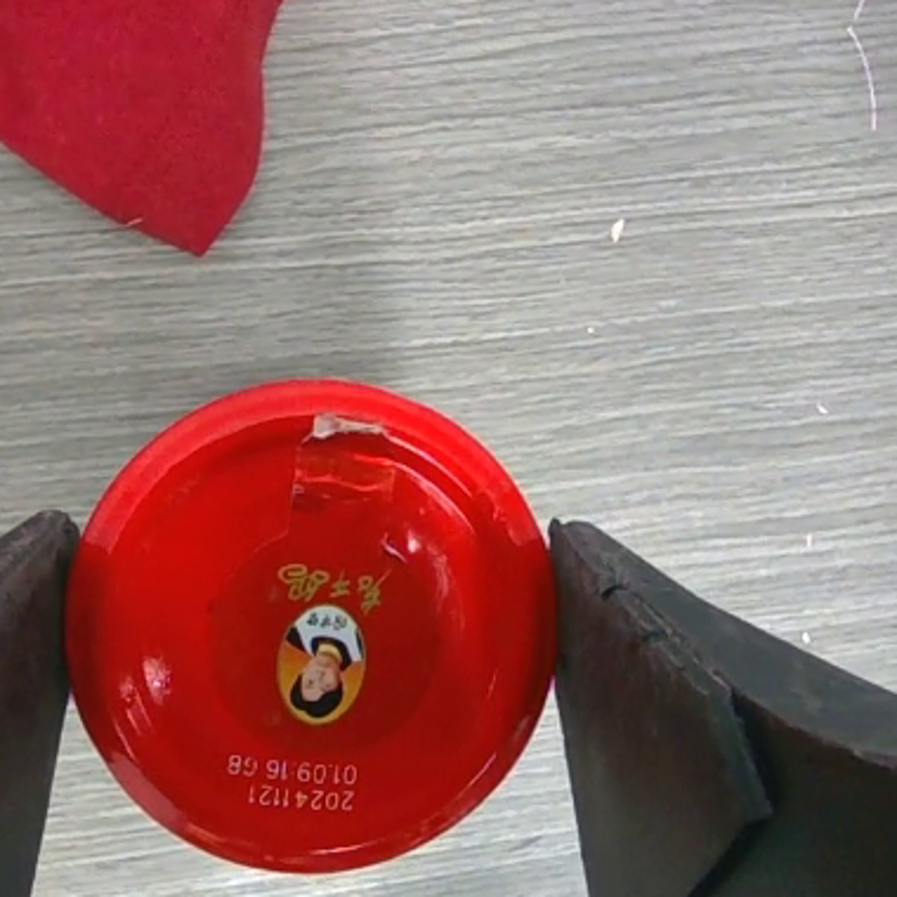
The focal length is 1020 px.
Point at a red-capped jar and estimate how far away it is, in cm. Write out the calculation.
Position in the image: (315, 584)
Edges: (310, 381), (310, 869)
Size in the image = 869 - 381 = 488 px
Real size ≈ 6.6 cm
Depth = focal length × real size / size in the image = 1020 × 6.6 / 488 = 13.8 cm
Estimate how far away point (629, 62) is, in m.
0.275
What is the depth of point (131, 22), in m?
0.239
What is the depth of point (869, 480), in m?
0.282
